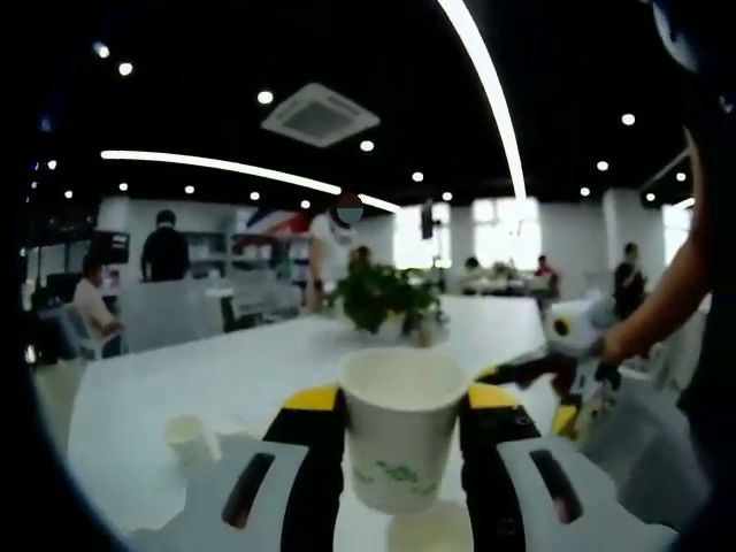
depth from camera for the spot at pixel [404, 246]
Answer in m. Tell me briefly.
5.68 metres from the camera.
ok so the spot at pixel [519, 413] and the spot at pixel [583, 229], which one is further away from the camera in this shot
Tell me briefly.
The spot at pixel [583, 229], I'd say.
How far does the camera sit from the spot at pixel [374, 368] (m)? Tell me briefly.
Maybe 0.12 metres.
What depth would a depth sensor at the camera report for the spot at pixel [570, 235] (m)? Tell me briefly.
4.02 metres, roughly.
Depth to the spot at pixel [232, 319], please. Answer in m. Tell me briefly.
2.35 metres, roughly.
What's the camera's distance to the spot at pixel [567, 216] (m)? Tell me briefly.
4.03 metres from the camera.
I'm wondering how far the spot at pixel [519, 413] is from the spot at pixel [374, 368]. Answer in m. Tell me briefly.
roughly 0.07 metres
